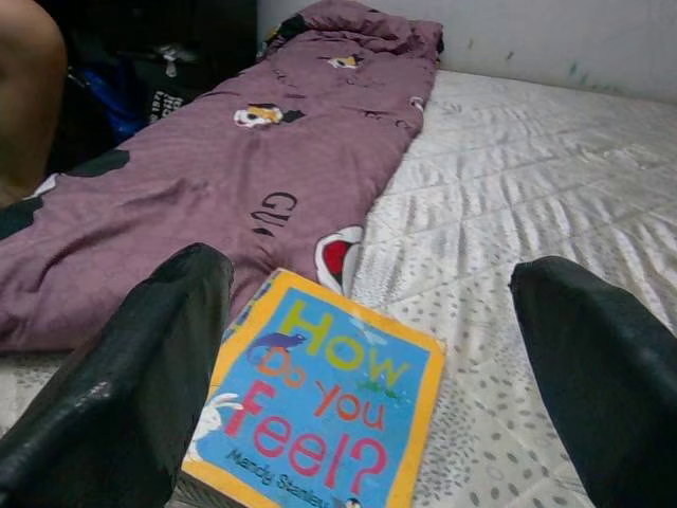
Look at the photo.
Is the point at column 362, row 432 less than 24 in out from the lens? yes
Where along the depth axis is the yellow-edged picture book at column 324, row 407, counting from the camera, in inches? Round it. 12 in
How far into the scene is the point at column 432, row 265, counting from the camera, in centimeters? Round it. 49 cm
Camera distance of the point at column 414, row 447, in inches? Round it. 12 in
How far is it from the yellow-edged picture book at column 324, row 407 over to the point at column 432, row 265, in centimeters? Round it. 24 cm
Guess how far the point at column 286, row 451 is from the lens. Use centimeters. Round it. 27 cm
